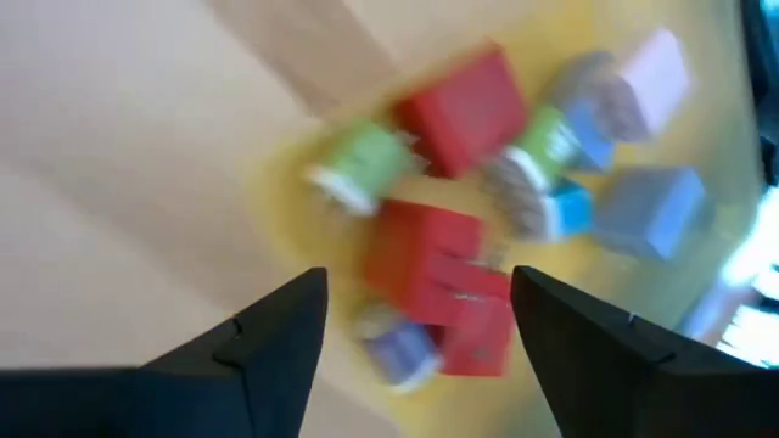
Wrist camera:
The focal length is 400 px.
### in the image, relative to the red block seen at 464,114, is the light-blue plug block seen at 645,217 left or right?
right

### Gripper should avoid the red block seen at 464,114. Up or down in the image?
down

